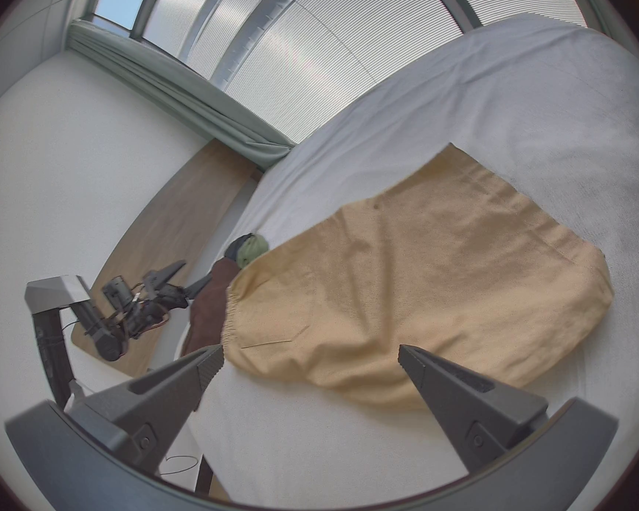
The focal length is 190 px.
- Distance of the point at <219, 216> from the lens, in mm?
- I'd estimate 1049 millimetres.
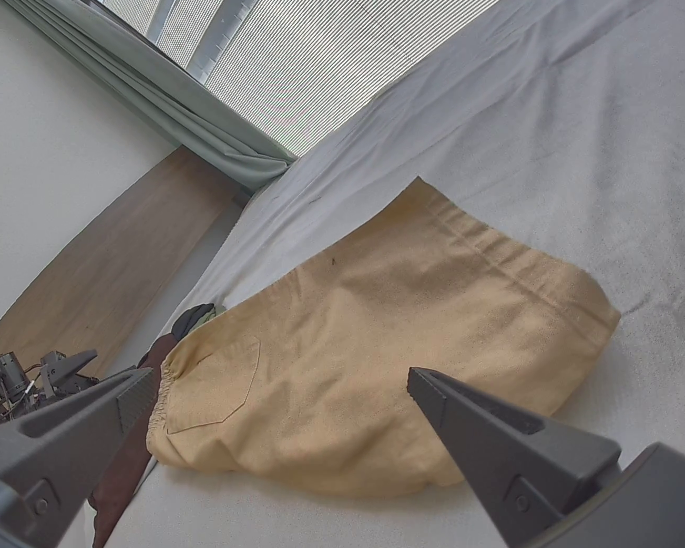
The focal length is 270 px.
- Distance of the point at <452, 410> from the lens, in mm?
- I'd estimate 77 millimetres.
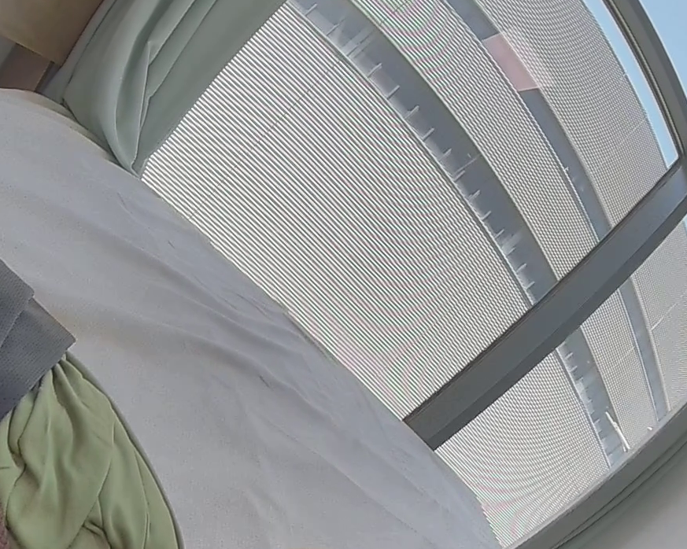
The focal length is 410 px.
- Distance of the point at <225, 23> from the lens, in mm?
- I'd estimate 905 millimetres.
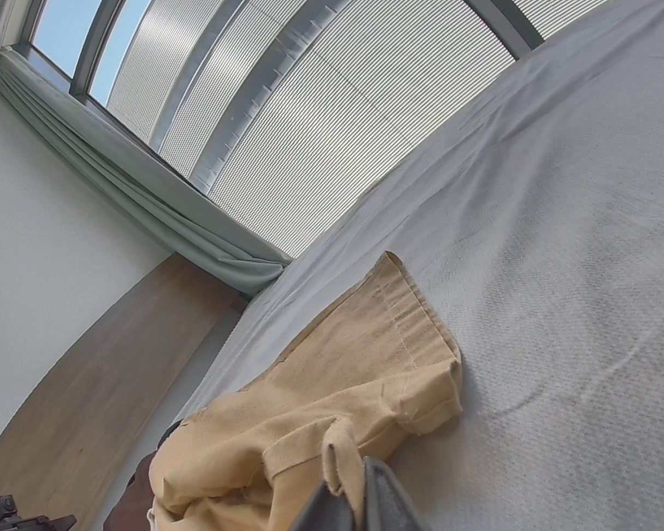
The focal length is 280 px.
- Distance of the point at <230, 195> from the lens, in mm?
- I'd estimate 1281 millimetres.
